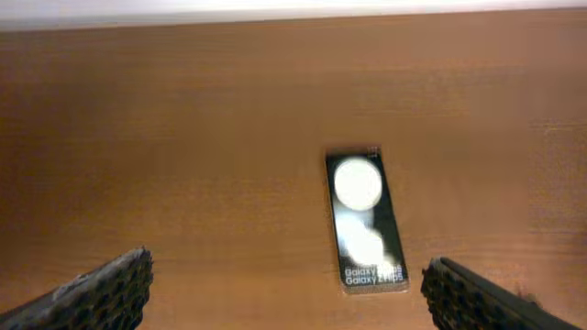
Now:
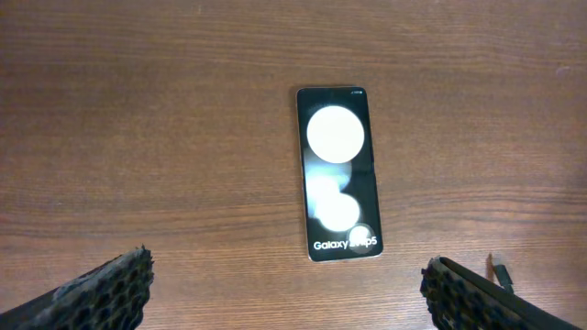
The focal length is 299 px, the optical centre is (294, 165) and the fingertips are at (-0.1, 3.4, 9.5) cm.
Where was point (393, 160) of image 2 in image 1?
[409, 206]
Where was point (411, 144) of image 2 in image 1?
[424, 191]
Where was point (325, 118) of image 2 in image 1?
[348, 172]
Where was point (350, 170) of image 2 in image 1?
[373, 214]
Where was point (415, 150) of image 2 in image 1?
[428, 197]
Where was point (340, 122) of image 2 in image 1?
[361, 173]
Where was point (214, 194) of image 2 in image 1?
[260, 238]
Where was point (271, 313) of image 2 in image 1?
out of view
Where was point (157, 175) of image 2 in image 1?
[216, 224]
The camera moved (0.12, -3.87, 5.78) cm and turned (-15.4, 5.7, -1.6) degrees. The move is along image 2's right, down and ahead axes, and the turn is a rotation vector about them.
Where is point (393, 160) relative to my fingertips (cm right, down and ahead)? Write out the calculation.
In image 1: (409, 206)
Lens distortion: small
Corrected for the turn = (409, 206) rotated by (15.4, -5.7, 1.6) degrees = (376, 128)
Disparity in y = 128 − 160 = -32 px
Pixels from centre = 128 − 165 = -37 px
Depth = (focal length × move down − pixels from centre × move ahead) / disparity = (299 × (-3.87) − (-37) × 5.78) / (-32) = (-1157.13 − (-213.86)) / (-32) = -943.27 / (-32) = 29.5 cm
Right of the camera = (x − centre x) × depth / focal length = (393 − 294) × 29.5 / 299 = 9.8 cm
Down from the camera = (y − centre y) × depth / focal length = (160 − 165) × 29.5 / 299 = -0.5 cm
Offset = (right, down, depth) − fingertips = (9.8, -0.5, 29.5) − (-0.1, 3.4, 9.5) = (9.9, -3.9, 20.0) cm
Between the fingers? no
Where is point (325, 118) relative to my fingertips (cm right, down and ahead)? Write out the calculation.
In image 1: (348, 172)
Lens distortion: small
Corrected for the turn = (348, 172) rotated by (15.4, -5.7, 1.6) degrees = (320, 92)
Disparity in y = 92 − 118 = -26 px
Pixels from centre = 92 − 165 = -73 px
Depth = (focal length × move down − pixels from centre × move ahead) / disparity = (299 × (-3.87) − (-73) × 5.78) / (-26) = (-1157.13 − (-421.94)) / (-26) = -735.19 / (-26) = 28.3 cm
Right of the camera = (x − centre x) × depth / focal length = (325 − 294) × 28.3 / 299 = 2.9 cm
Down from the camera = (y − centre y) × depth / focal length = (118 − 165) × 28.3 / 299 = -4.4 cm
Offset = (right, down, depth) − fingertips = (2.9, -4.4, 28.3) − (-0.1, 3.4, 9.5) = (3.0, -7.8, 18.8) cm
Between the fingers? no
